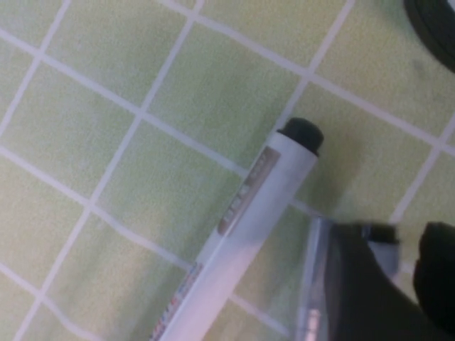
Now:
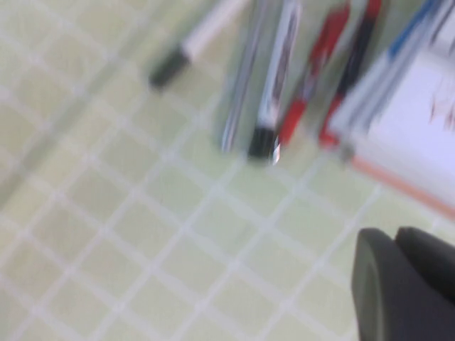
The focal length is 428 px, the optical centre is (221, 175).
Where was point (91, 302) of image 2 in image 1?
out of view
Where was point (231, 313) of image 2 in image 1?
out of view
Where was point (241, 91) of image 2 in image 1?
out of view
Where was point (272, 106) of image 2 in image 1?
out of view
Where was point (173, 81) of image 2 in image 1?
out of view
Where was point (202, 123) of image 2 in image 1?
out of view
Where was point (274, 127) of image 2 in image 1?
out of view
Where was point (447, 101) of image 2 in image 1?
out of view
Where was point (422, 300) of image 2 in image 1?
on the gripper
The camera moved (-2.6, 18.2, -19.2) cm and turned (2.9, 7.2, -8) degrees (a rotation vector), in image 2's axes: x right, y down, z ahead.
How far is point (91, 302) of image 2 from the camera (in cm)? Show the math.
In image 1: out of view, so can't triangulate
Depth by eye: about 32.2 cm
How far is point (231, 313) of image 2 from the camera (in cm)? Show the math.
In image 1: out of view, so can't triangulate
Depth by eye: about 31.6 cm
